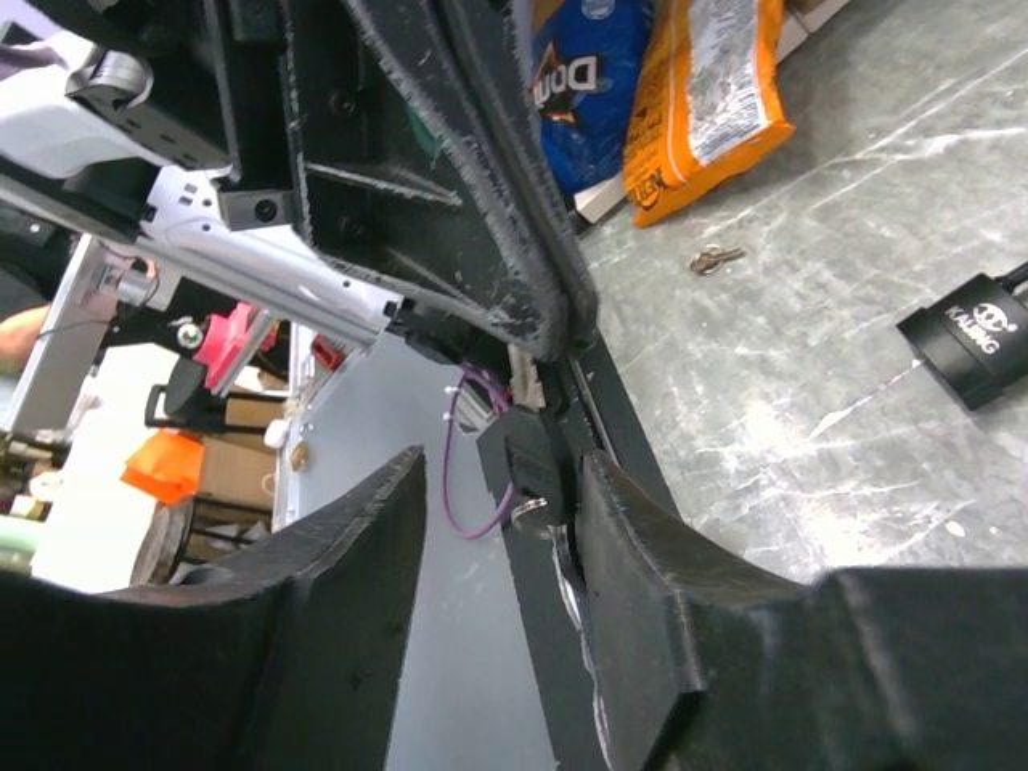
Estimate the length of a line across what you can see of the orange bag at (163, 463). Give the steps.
True span ≈ 23.1 cm
Edges: (139, 451), (197, 481)
Span in pixels = sqrt((197 - 139)^2 + (481 - 451)^2) = 65 px
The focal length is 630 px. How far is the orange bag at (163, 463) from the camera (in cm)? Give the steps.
Depth = focal length * true span / span in pixels = 630 * 23.1 / 65 = 223.9 cm
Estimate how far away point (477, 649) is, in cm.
52.4
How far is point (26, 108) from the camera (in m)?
0.33
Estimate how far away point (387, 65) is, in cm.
12.4
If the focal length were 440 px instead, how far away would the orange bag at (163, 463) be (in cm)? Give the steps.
Depth = focal length * true span / span in pixels = 440 * 23.1 / 65 = 156.4 cm
